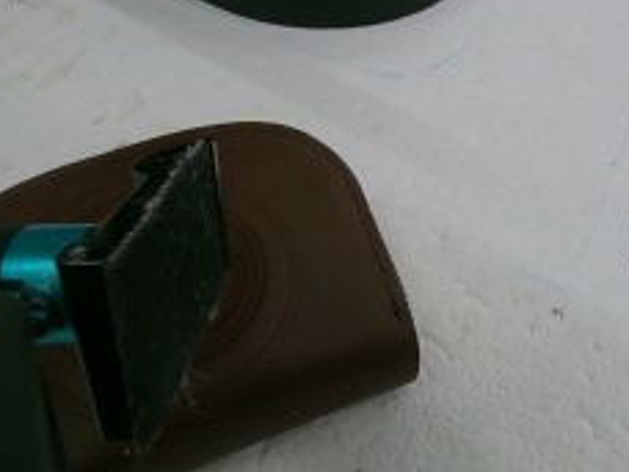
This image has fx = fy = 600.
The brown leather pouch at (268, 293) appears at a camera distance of 142 mm.
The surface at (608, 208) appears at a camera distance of 188 mm.
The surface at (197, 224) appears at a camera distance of 101 mm.
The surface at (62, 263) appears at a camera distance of 74 mm.
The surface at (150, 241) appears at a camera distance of 84 mm.
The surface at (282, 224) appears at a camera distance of 153 mm.
